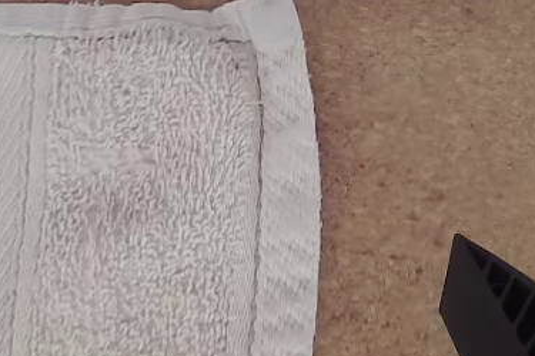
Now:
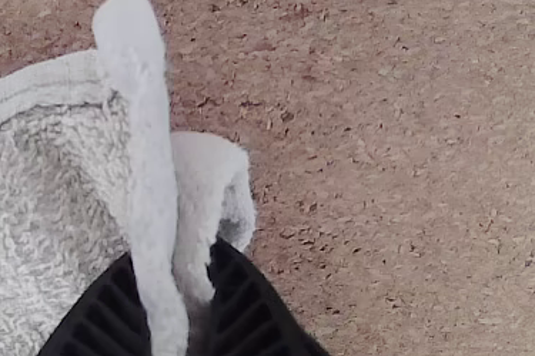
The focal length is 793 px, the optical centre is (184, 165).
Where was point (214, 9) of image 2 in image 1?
[382, 184]
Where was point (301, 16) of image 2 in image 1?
[438, 198]
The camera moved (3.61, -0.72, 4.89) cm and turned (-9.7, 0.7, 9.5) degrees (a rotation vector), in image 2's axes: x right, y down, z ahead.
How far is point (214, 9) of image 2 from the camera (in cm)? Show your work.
In image 1: (382, 184)
Lens distortion: too large to triangulate
Estimated depth ≈ 12.6 cm
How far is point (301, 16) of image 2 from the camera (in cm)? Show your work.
In image 1: (438, 198)
Lens distortion: too large to triangulate
Estimated depth ≈ 12.5 cm
